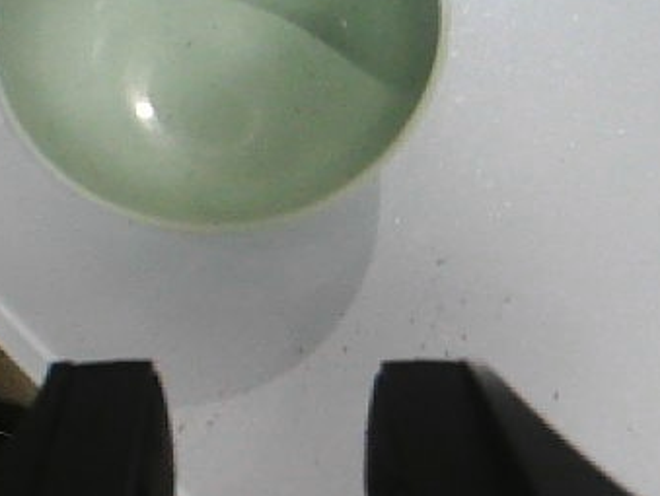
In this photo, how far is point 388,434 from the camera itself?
3.91 inches

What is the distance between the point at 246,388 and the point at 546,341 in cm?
9.6

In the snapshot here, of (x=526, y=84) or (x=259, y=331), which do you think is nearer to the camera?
(x=259, y=331)

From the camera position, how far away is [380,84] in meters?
0.304

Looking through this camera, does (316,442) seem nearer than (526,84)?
Yes

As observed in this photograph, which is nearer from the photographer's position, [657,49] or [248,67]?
[248,67]

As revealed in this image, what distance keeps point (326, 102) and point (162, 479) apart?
22.4cm

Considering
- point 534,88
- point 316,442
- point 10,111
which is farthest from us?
point 534,88

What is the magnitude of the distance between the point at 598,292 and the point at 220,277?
0.399 ft

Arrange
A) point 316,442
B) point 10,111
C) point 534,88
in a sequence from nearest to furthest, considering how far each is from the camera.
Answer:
1. point 10,111
2. point 316,442
3. point 534,88

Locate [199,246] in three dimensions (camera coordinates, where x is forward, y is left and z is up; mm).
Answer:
(317, 43, 1)

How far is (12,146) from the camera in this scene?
0.323 metres

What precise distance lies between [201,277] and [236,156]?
0.041m

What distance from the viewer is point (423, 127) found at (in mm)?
329

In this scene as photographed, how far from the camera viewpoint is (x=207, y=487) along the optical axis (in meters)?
0.301

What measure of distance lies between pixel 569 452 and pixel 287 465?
0.716 feet

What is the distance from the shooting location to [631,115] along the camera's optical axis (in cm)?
33.3

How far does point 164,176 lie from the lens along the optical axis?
0.302 m

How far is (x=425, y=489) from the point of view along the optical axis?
9.0 centimetres

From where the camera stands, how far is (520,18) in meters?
0.340

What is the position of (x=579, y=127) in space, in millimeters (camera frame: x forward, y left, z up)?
(332, -84, 41)

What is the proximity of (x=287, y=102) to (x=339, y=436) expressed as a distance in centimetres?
10.9

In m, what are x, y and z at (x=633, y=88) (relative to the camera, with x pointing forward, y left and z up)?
(0.335, -0.103, 0.055)
